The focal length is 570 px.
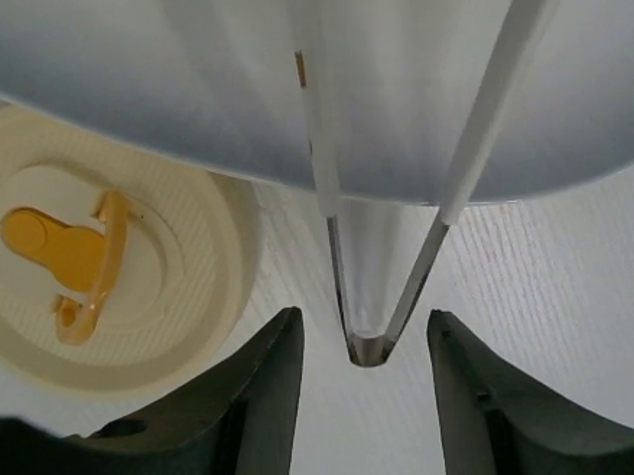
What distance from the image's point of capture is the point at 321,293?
0.227m

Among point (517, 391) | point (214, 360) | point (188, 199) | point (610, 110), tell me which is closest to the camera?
point (517, 391)

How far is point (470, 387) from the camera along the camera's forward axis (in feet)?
0.306

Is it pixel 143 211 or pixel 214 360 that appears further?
pixel 214 360

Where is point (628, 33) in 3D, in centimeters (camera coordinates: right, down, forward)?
(10.5, -6.9, 18.1)

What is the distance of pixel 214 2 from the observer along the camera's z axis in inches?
7.73

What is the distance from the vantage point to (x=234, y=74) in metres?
0.200

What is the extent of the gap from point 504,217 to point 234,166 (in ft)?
0.340

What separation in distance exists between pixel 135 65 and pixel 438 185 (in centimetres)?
11.0

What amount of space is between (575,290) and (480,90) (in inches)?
3.53

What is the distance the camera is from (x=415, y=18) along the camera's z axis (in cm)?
19.1

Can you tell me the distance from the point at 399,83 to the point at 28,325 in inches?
6.61

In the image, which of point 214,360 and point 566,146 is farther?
point 214,360

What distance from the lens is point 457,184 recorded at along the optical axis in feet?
0.603

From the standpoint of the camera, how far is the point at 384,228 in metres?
0.218

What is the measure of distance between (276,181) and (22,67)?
88 millimetres

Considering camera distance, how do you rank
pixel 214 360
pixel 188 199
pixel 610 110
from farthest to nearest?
pixel 214 360
pixel 188 199
pixel 610 110

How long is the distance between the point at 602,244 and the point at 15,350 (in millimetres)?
232

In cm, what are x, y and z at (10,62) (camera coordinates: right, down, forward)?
(-9.6, -5.5, 18.8)

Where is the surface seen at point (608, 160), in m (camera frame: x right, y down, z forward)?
(0.095, -0.025, 0.175)

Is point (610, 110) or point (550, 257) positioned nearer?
point (610, 110)

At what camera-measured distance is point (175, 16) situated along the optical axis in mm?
198

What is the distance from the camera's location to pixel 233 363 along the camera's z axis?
106mm
